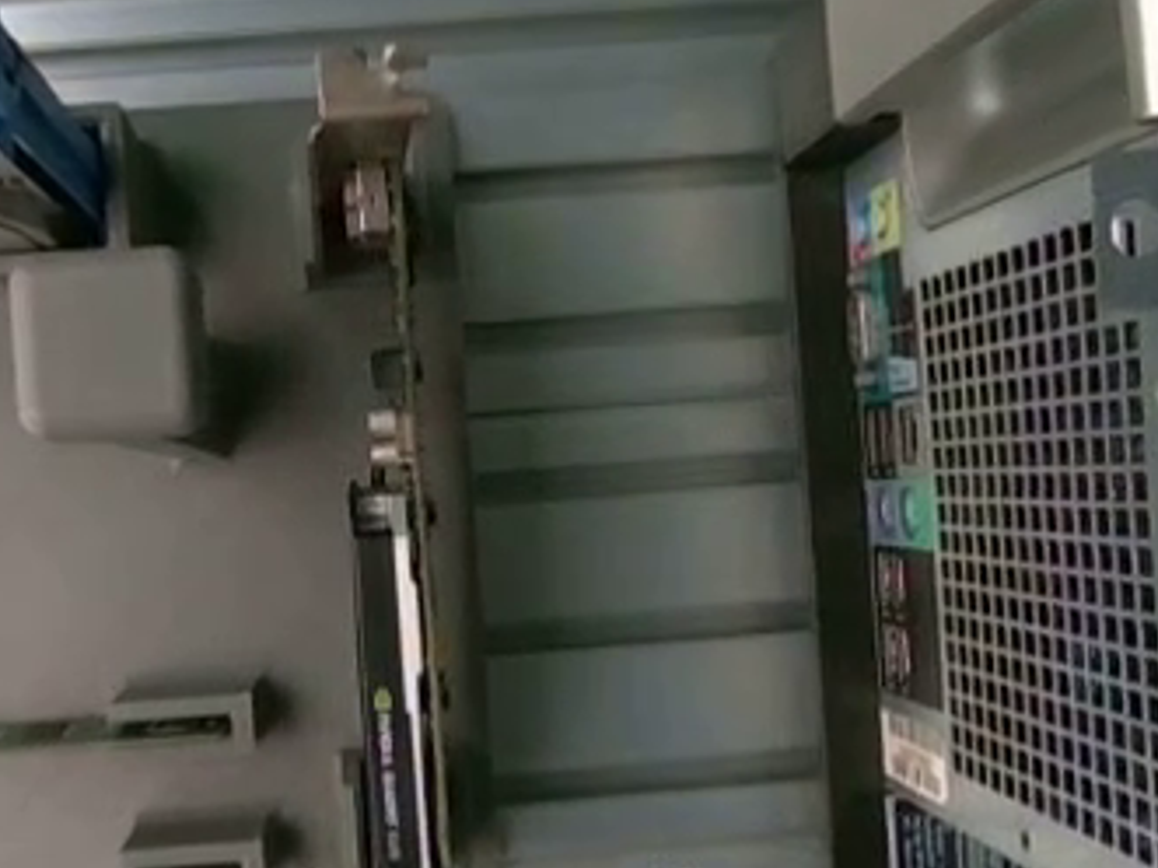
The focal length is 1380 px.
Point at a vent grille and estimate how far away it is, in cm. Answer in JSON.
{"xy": [1030, 376], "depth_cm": 25.9}
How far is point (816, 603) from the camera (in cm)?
35.0
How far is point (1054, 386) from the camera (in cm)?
25.1
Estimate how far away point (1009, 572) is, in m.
0.28
